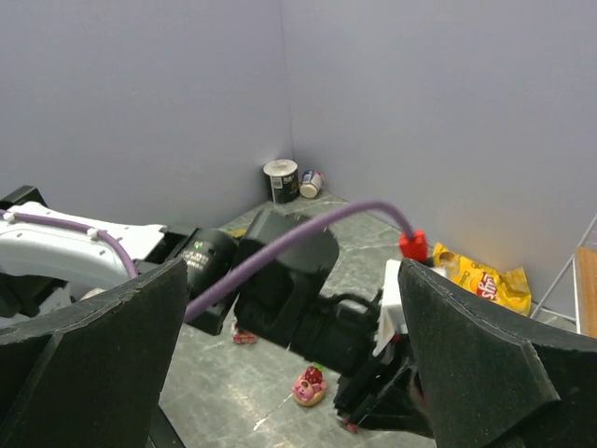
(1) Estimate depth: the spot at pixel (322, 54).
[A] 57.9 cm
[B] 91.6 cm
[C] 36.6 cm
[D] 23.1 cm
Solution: B
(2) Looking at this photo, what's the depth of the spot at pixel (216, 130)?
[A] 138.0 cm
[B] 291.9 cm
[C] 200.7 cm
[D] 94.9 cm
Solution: D
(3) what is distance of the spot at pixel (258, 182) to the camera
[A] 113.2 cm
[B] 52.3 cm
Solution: A
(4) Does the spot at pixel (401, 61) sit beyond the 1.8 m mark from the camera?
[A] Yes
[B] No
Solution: B
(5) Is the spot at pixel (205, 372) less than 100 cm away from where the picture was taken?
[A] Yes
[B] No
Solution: A
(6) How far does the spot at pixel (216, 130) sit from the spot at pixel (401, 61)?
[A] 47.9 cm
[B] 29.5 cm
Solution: A
